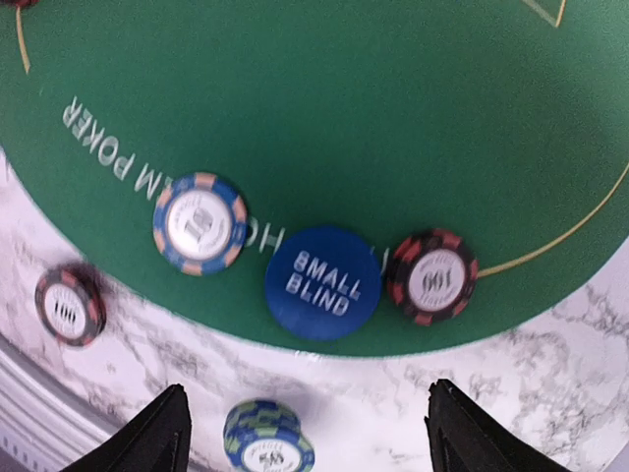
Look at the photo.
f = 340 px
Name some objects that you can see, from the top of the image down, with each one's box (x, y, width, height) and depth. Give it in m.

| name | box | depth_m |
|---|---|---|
| green poker mat | [0, 0, 629, 357] | 0.131 |
| blue poker chip | [153, 173, 94, 102] | 0.131 |
| blue poker chip | [265, 226, 117, 115] | 0.136 |
| black poker chip | [386, 229, 93, 96] | 0.135 |
| black poker chip | [35, 267, 71, 80] | 0.127 |
| blue poker chip | [224, 426, 90, 46] | 0.129 |

